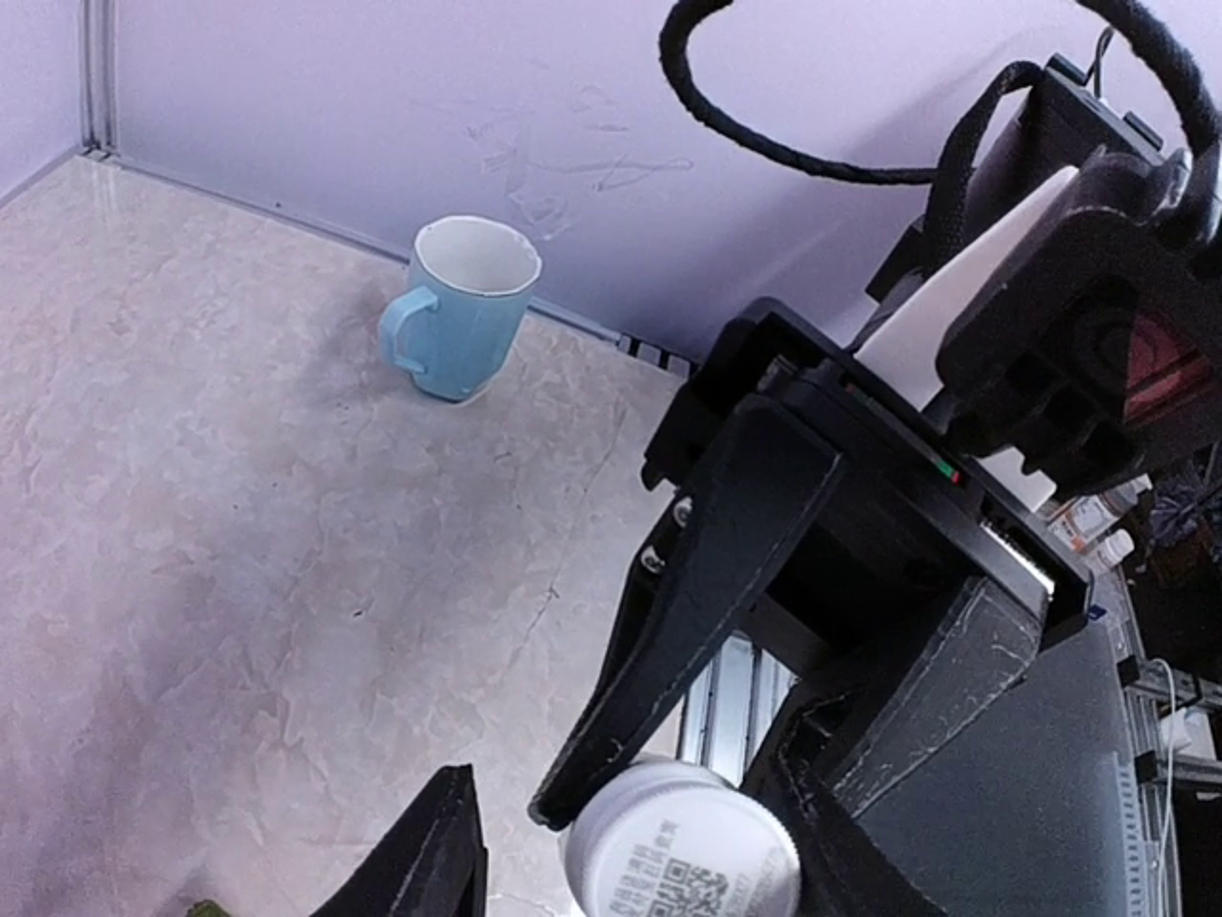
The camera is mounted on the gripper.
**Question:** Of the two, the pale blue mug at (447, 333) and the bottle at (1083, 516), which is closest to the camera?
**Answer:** the pale blue mug

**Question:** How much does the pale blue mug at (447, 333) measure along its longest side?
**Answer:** 124 millimeters

